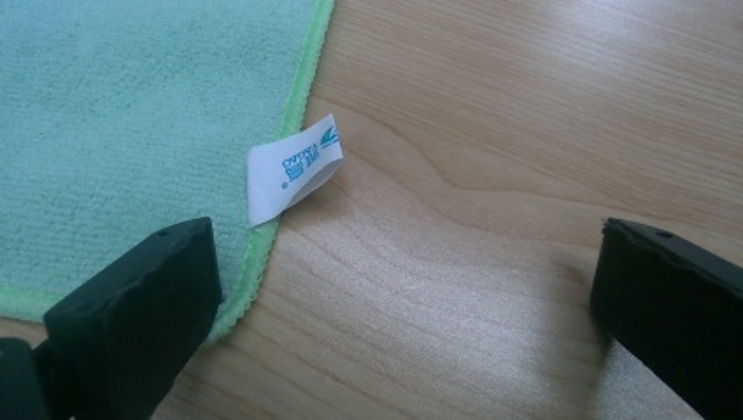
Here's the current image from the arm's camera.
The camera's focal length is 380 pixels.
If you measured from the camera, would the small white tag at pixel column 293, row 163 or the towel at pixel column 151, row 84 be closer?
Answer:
small white tag
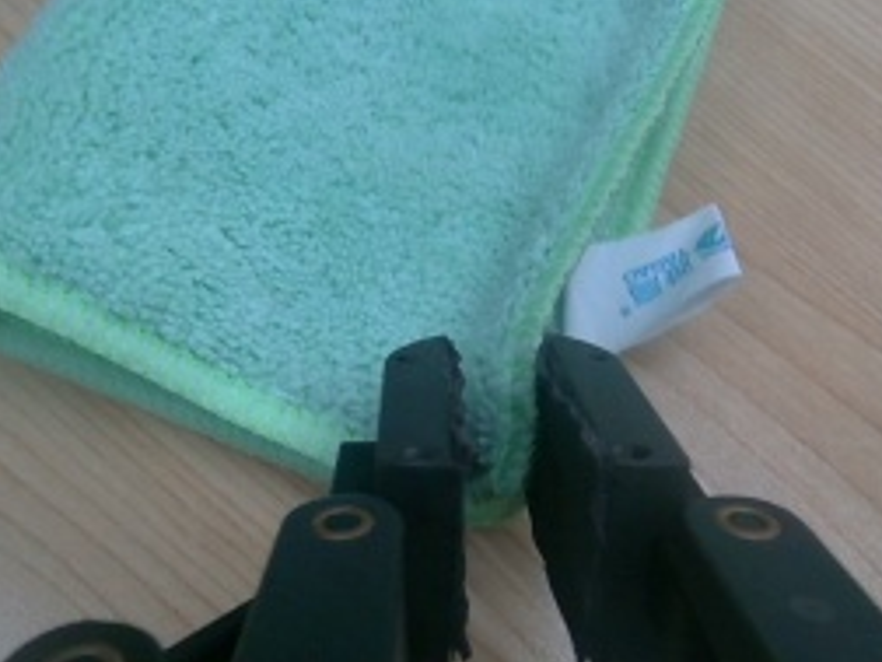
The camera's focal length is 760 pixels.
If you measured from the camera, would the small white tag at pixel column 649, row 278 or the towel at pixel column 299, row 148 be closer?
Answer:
small white tag
